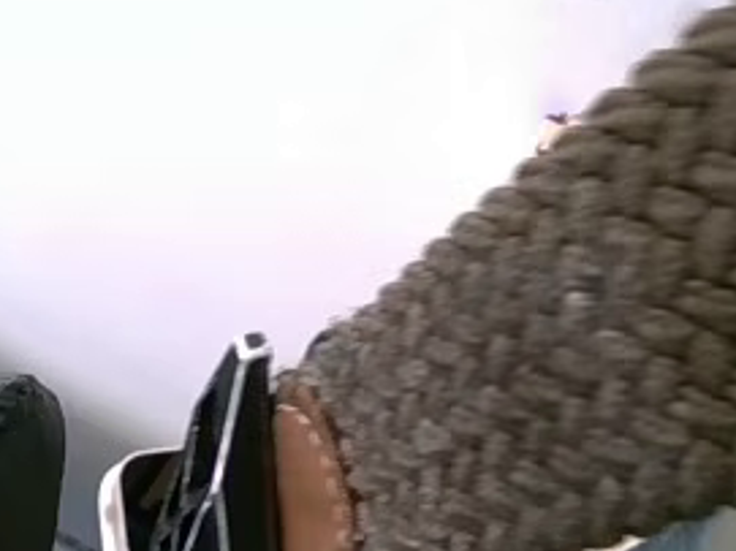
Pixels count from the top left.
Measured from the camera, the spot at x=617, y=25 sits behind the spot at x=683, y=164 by 26.1 inches.
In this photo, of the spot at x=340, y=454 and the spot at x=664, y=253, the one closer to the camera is the spot at x=664, y=253.
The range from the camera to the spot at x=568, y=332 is 2.6 inches.
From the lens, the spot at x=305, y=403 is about 3.5 inches away.
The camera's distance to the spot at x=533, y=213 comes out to 2.7 inches.
